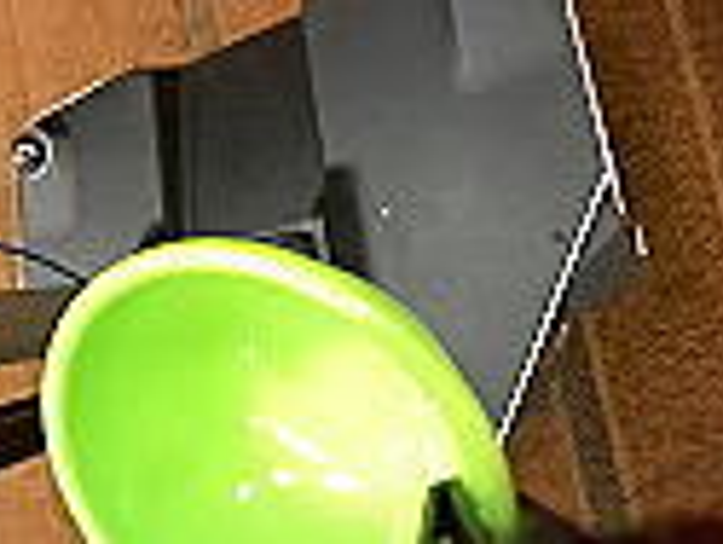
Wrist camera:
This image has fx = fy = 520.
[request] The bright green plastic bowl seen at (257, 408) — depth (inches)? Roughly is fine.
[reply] I'd say 6 in.
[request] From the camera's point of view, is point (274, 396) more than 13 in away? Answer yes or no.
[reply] no
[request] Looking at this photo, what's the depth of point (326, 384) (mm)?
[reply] I'd estimate 157 mm.
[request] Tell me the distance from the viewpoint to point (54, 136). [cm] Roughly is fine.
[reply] I'd estimate 63 cm.
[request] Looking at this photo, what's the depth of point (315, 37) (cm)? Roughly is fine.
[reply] Depth: 49 cm.
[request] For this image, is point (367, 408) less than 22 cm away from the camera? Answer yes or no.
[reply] yes
